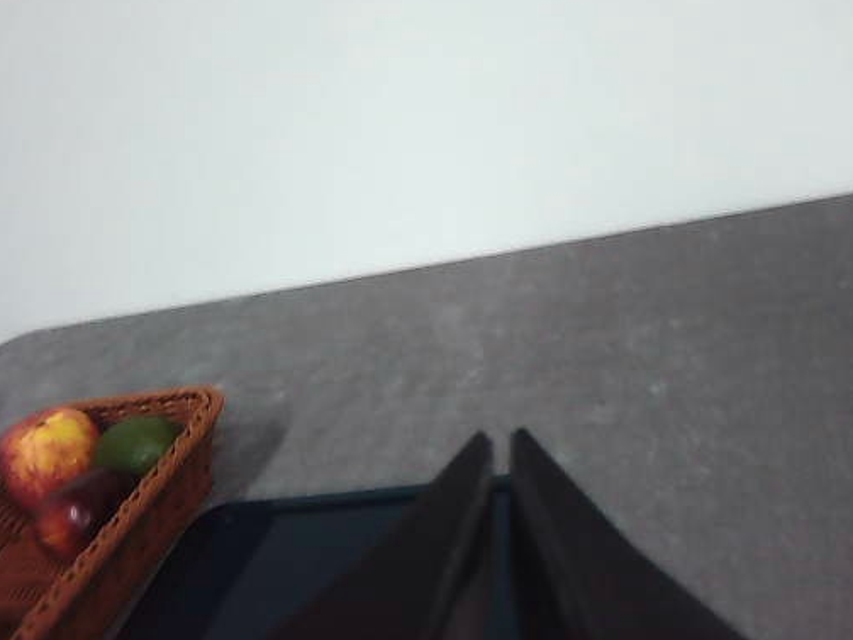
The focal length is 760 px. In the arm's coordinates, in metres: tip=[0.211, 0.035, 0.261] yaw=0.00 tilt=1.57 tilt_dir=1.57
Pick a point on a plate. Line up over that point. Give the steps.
Plate: at (282, 583)
Spot straight below the gripper: below the picture
Offset right in the picture ≈ -0.202 m
Offset up in the picture ≈ 0.260 m
Picture right, in the arm's axes = (cos(yaw), sin(yaw)) = (cos(0.00), sin(0.00)) = (1.000, 0.000)
Picture up, in the arm's axes = (-sin(yaw), cos(yaw)) = (0.000, 1.000)
Move = offset right × picture right + offset up × picture up = -0.202 × (1.000, 0.000) + 0.260 × (0.000, 1.000) = (-0.202, 0.260) m
Goal = tip + move = (0.211, 0.035) + (-0.202, 0.260) = (0.009, 0.295) m
Length of the move = √((-0.202)² + 0.260²) = 0.329 m
Lined up before moving (within 0.02 m)? 0.329 ≥ 0.02, so no
